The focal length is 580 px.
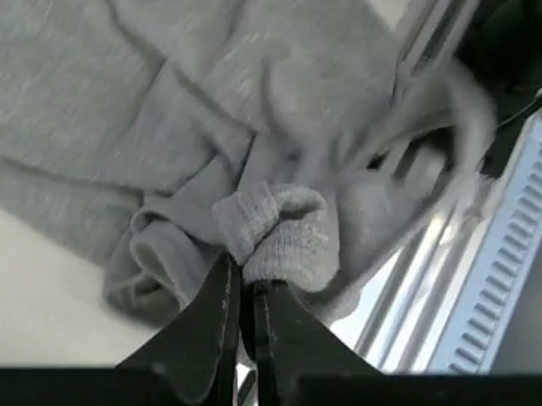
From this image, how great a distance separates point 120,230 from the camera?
0.347 m

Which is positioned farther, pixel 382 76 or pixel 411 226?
pixel 382 76

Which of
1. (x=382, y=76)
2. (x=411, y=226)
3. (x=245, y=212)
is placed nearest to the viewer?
(x=245, y=212)

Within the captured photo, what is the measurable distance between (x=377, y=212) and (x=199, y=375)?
1.042 feet

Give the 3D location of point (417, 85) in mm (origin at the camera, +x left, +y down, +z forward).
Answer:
(-105, -84, 419)

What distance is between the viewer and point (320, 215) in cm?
14.8

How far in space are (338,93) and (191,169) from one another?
0.390ft

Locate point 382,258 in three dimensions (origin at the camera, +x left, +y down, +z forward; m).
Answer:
(-0.071, 0.035, 0.370)

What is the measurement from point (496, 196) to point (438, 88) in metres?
0.088

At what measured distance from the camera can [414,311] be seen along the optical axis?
384mm

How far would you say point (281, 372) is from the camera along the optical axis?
2.99 inches

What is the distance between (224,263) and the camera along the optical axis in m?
0.135

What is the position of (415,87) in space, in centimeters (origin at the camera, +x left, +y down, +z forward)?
(-10.4, -8.3, 41.9)

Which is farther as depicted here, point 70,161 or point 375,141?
point 375,141

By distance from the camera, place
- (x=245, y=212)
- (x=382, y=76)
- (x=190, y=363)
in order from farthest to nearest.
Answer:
(x=382, y=76), (x=245, y=212), (x=190, y=363)

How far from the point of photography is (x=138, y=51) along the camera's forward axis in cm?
37.7

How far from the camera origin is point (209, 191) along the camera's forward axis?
14.19 inches

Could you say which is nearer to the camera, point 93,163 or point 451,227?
point 93,163

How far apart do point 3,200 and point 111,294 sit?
0.083m

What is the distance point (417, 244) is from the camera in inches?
15.60

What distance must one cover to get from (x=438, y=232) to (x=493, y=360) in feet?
0.303

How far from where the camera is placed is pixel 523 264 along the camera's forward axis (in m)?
0.413

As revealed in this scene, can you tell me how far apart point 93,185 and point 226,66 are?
0.120 m
